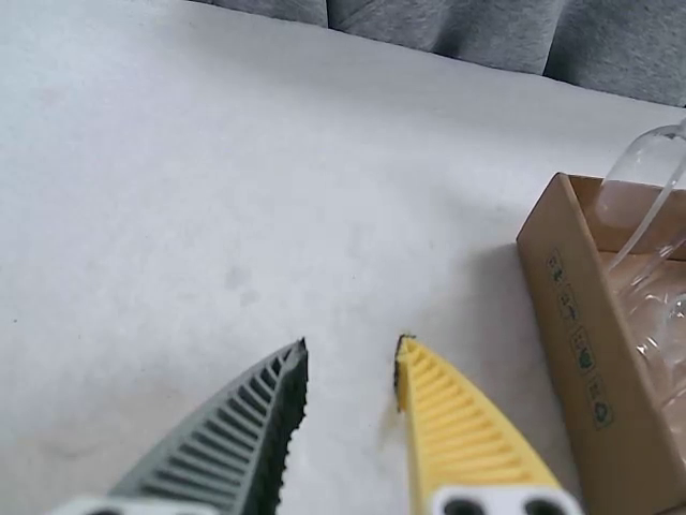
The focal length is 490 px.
**Question:** For this image, is pixel (x=165, y=267) less than 10 centimeters away from the camera?
**Answer:** no

**Question:** For this image, is pixel (x=16, y=381) less than 8.1 centimeters away from the camera?
**Answer:** no

**Question:** For this image, is pixel (x=46, y=319) less than 30 centimeters away from the camera?
**Answer:** yes

**Question:** For this image, is pixel (x=344, y=245) less than 30 centimeters away from the camera?
**Answer:** yes

**Question:** For this image, is pixel (x=157, y=405) less than 9 centimeters away from the camera?
**Answer:** no

**Question:** For this image, is pixel (x=352, y=390) less than 40 centimeters away from the camera?
**Answer:** yes

**Question:** How far into the scene is pixel (x=362, y=362), counting from the camera? Measure in centimeters. Roughly is fine.
**Answer:** 20 centimeters

**Question:** Pixel (x=165, y=267) from pixel (x=16, y=381), distance? Measure in centimeters. Roughly is fine.
**Answer:** 7 centimeters

